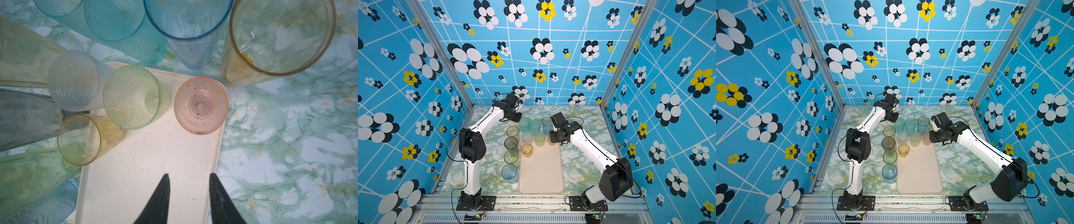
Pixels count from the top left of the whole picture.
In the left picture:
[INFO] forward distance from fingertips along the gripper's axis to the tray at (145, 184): 10.5 centimeters.
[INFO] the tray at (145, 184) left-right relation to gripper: Left.
